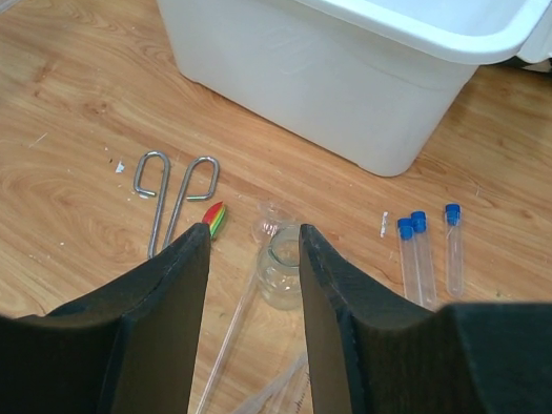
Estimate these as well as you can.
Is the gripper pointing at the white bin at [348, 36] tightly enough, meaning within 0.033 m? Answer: nope
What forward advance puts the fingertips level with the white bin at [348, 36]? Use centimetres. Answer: 16.9 cm
